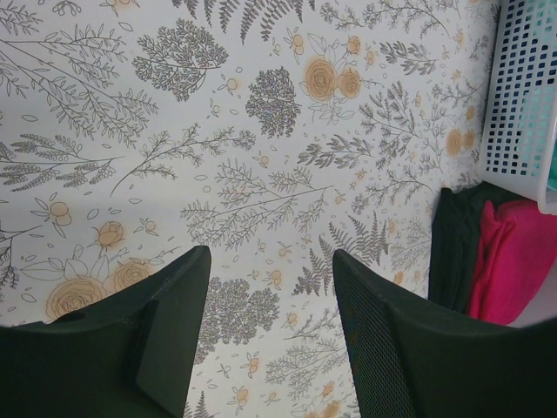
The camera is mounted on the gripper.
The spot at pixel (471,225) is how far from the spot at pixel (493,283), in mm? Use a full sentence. The estimated distance from the spot at pixel (471,225) to the spot at pixel (493,283) is 99 millimetres.
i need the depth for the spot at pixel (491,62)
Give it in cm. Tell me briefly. The spot at pixel (491,62) sits 49.7 centimetres from the camera.
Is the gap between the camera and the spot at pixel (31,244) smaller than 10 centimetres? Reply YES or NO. NO
